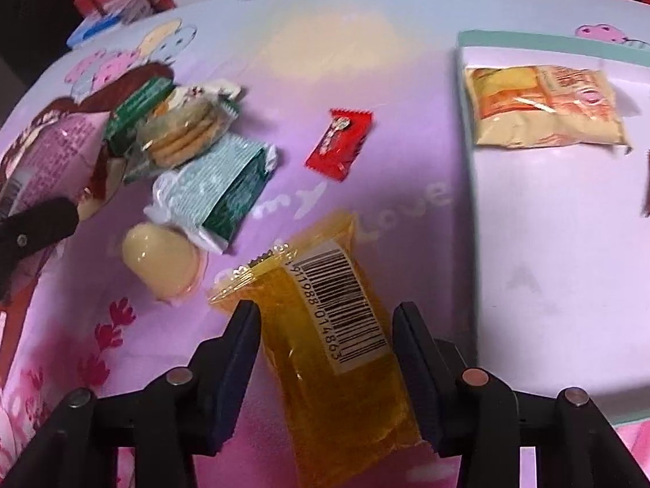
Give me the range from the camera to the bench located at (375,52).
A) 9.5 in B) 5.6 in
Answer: A) 9.5 in
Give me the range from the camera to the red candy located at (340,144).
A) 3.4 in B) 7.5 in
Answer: B) 7.5 in
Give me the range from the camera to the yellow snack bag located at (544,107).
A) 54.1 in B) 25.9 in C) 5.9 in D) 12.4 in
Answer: C) 5.9 in
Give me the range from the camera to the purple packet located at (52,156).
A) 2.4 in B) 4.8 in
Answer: B) 4.8 in
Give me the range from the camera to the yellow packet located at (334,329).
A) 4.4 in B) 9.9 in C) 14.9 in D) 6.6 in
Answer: A) 4.4 in
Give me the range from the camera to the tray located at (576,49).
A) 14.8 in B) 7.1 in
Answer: B) 7.1 in
